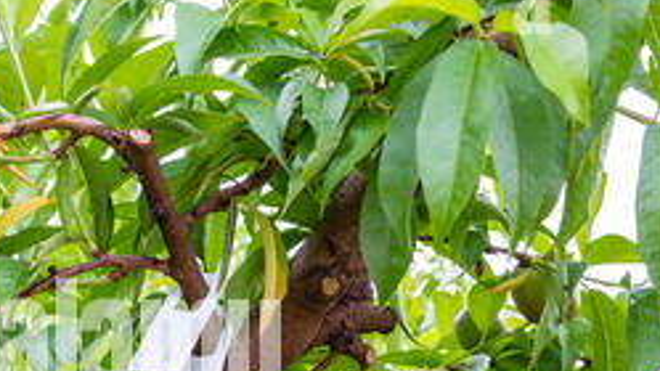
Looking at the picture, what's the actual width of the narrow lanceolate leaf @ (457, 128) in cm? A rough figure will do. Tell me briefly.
Just about 4 cm.

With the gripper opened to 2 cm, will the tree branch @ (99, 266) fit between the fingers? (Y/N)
Y

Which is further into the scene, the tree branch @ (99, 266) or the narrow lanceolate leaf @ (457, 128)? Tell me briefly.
The farther one is the tree branch.

